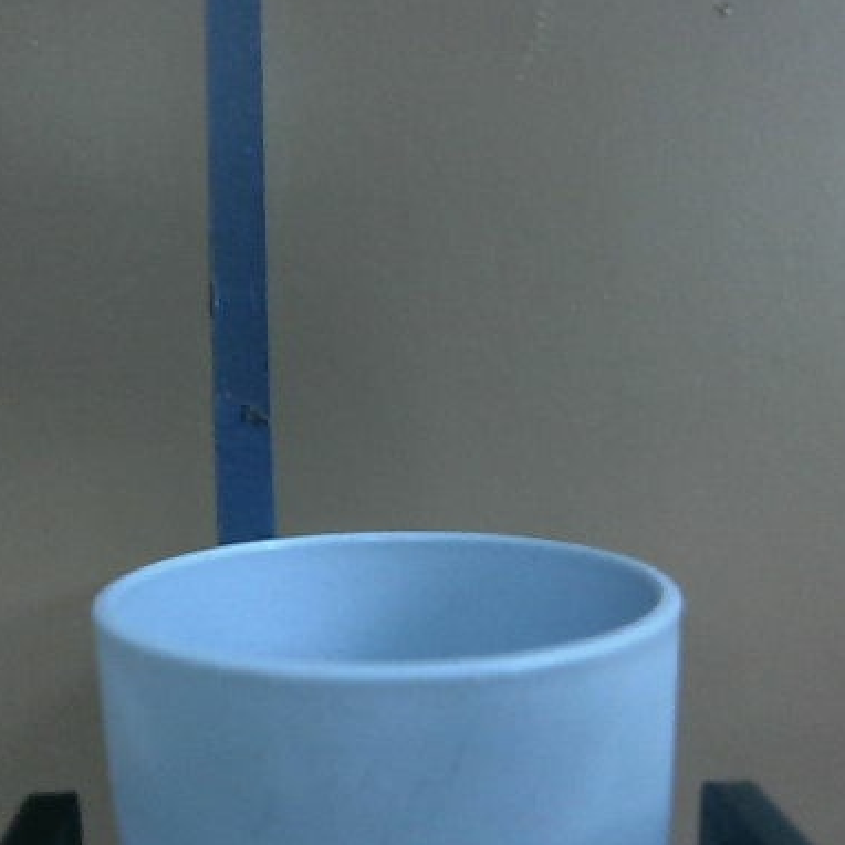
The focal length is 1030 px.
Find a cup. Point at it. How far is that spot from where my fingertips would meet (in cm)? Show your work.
Where the fingertips would meet: pixel (384, 814), depth ≈ 16.0 cm
Cup: pixel (388, 744), depth ≈ 10.6 cm
Forward = object depth − fingertip depth = 10.6 − 16.0 = -5.4 cm
Right of the fingertips ≈ -0.4 cm
Down from the fingertips ≈ -2.7 cm
Total distance = √(forward² + right² + down²) = √((-5.4)² + (-0.4)² + (-2.7)²) = 6.1 cm
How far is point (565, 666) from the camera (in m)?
0.113
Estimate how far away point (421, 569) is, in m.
0.167
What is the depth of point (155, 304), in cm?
18.0
